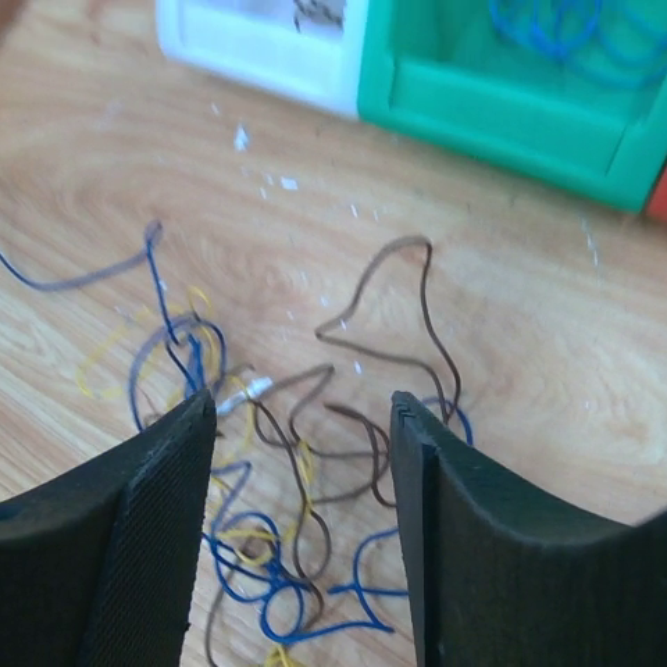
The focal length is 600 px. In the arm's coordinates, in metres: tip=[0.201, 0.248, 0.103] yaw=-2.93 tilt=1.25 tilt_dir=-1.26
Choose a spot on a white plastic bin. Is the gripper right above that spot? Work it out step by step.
White plastic bin: pixel (236, 38)
Spot straight below the gripper: (381, 465)
Gap right in the picture: about -0.053 m
Gap up in the picture: about 0.190 m
Picture right, in the arm's axes = (cos(yaw), sin(yaw)) = (cos(-2.93), sin(-2.93)) = (-0.978, -0.210)
Picture up, in the arm's axes = (-sin(yaw), cos(yaw)) = (0.210, -0.978)
Move = gap right * picture right + gap up * picture up = -0.053 * (-0.978, -0.210) + 0.190 * (0.210, -0.978) = (0.092, -0.175) m
Target = tip + move = (0.201, 0.248) + (0.092, -0.175) = (0.293, 0.073) m
Distance to move = sqrt(0.092^2 + (-0.175)^2) = 0.198 m
Lined up (within 0.02 m)? 0.198 >= 0.02, so no
